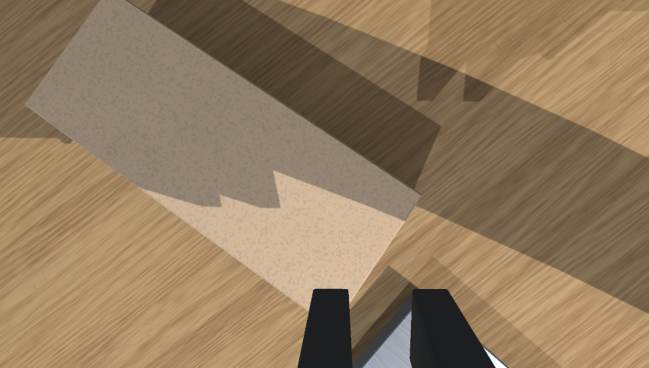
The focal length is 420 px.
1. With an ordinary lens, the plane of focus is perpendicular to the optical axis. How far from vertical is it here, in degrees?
83 deg
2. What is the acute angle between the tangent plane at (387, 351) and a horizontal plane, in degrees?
0 deg
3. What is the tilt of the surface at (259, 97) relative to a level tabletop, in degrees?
0 deg
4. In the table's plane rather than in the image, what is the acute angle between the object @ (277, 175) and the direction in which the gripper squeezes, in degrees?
35 deg
